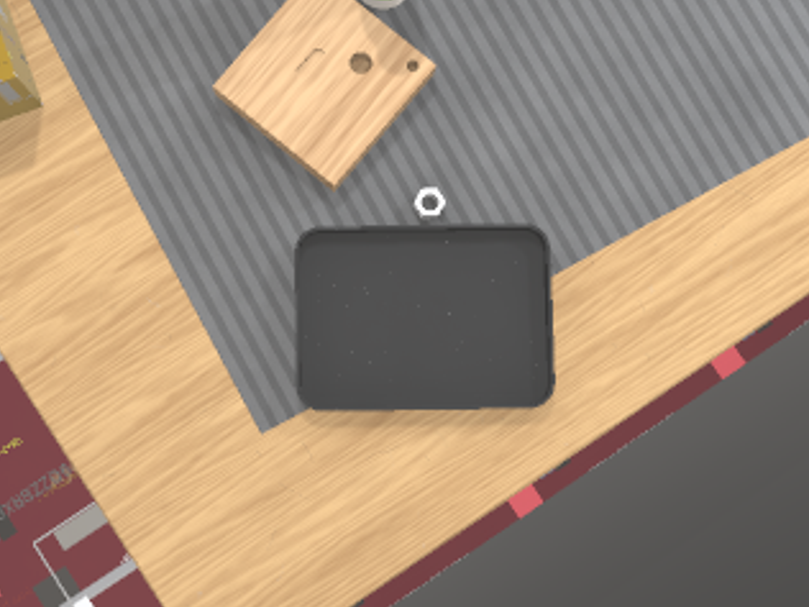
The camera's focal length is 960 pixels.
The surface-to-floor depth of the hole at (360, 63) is 1.4 cm.
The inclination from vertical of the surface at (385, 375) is 90 deg.
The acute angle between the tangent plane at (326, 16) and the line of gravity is 90 deg.
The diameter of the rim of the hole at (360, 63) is 1.6 cm.
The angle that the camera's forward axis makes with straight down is 8 deg.
